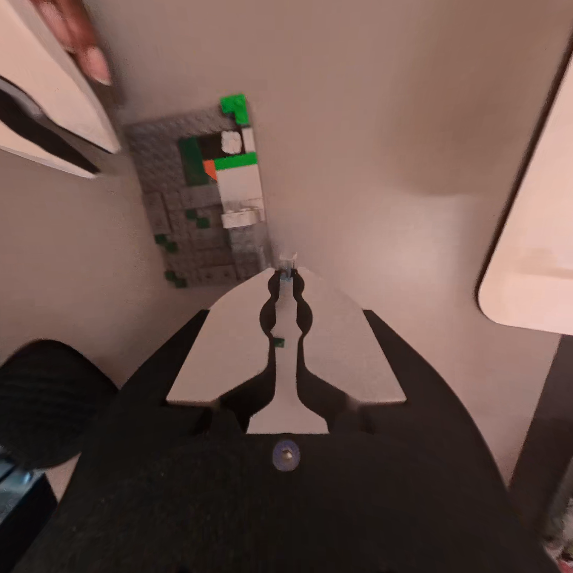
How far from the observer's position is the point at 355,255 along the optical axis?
0.20m

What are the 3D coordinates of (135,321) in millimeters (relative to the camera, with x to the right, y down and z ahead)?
(-150, 35, 237)

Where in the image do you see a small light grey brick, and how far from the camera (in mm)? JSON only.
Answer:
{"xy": [286, 262], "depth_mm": 140}

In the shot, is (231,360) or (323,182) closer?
(231,360)

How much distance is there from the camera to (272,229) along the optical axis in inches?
7.78

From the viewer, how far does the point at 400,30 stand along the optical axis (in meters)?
0.15

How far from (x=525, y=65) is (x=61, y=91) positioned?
0.849 feet

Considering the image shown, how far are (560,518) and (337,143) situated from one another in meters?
0.44

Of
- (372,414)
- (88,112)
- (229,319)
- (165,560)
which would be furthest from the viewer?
(88,112)

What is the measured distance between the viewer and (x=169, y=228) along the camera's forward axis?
0.652ft

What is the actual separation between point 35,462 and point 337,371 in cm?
42.4

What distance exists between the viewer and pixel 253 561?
1.47 inches

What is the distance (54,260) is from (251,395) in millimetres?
265

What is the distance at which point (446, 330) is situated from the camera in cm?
21.0

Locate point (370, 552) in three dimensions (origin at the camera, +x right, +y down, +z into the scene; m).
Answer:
(0.013, 0.042, 0.038)

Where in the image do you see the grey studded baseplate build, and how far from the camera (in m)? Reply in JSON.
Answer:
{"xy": [198, 201], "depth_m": 0.190}

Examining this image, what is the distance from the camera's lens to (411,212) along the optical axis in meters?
0.18

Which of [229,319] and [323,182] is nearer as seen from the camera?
[229,319]

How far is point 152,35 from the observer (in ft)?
0.54
